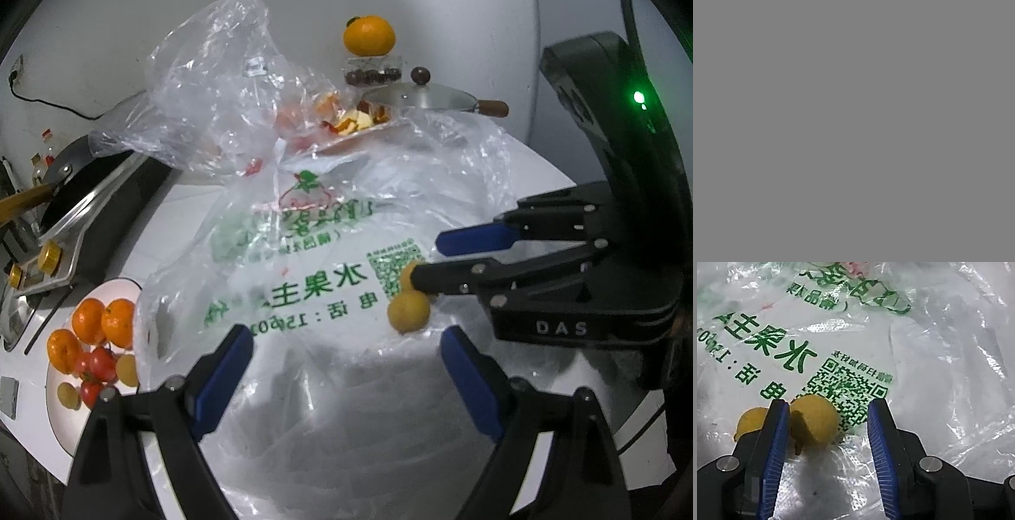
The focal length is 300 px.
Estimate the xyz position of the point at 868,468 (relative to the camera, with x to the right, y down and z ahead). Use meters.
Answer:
(0.006, 0.036, 0.138)

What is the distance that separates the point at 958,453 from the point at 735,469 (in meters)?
0.099

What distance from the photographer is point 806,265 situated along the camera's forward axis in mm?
212

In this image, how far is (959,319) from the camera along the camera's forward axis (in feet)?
0.514

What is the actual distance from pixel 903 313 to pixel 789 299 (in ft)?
0.271

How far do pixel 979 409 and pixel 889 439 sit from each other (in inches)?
2.54

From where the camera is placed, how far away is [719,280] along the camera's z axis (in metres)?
0.217

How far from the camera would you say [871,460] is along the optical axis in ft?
0.459

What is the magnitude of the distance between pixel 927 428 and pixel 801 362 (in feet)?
0.268

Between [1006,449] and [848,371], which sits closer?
[1006,449]

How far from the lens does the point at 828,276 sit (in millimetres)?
212

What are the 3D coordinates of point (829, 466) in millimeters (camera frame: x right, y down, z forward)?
(-12, 36, 140)

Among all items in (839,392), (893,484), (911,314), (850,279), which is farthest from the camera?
(850,279)

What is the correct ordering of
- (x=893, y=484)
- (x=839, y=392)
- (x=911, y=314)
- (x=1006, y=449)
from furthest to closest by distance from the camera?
(x=911, y=314)
(x=839, y=392)
(x=1006, y=449)
(x=893, y=484)

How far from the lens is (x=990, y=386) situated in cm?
14.5

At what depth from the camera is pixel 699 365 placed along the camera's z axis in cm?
17.7

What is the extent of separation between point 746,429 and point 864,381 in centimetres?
6.9

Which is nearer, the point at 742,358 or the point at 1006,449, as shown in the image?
the point at 1006,449

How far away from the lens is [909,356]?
17.0 cm

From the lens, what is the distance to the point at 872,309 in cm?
19.1

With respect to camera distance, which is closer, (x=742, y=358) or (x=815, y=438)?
(x=815, y=438)

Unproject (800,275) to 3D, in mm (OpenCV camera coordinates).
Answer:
(-42, -88, 215)
